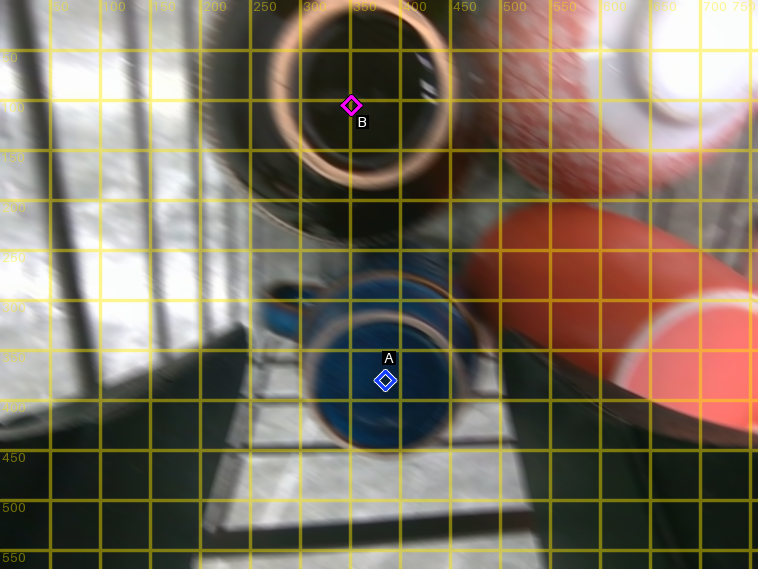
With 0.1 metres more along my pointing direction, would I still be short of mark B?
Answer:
No
